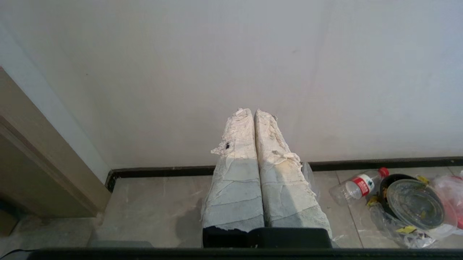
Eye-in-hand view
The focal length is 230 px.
The real width of the bottle is roughly 6 centimeters.
The distance from the camera to the bottle is 76 centimeters.
